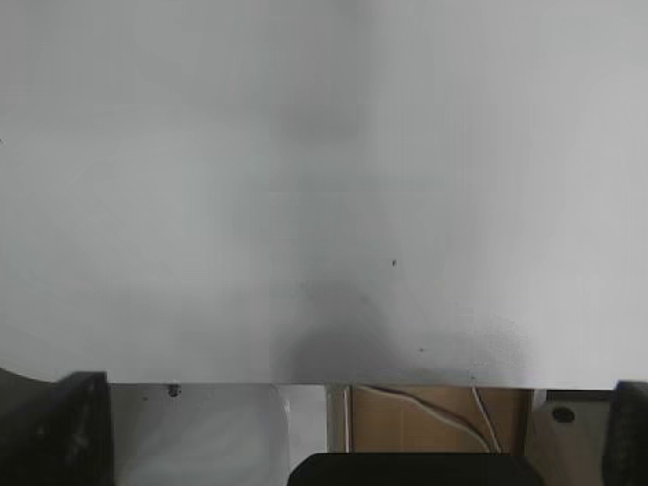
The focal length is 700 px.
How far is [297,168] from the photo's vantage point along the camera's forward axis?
0.927 ft

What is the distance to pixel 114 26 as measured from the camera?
0.267 meters

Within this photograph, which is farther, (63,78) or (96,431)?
(63,78)

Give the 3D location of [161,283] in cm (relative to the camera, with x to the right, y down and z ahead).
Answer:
(-7.0, 1.8, 30.8)

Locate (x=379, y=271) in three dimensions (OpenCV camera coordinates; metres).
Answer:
(0.024, 0.012, 0.298)

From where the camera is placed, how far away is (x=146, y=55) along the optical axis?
0.270 meters

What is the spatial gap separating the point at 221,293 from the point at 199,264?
0.053 ft

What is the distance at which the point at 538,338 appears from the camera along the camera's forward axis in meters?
0.303

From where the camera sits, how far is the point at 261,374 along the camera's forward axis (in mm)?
321

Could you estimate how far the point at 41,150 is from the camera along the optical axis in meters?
0.288

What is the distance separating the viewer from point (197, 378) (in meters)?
0.324

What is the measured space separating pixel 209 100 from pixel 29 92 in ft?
0.227

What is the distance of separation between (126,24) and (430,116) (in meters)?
0.119

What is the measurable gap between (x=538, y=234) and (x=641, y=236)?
4.1 centimetres

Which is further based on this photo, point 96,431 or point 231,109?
point 231,109

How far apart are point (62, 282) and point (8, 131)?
0.067m

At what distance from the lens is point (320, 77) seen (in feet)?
0.880

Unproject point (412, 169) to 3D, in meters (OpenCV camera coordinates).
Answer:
(0.035, -0.029, 0.279)

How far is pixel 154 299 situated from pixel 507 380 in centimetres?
16.1

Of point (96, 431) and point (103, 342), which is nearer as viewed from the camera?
point (96, 431)

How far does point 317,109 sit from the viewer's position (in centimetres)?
27.3
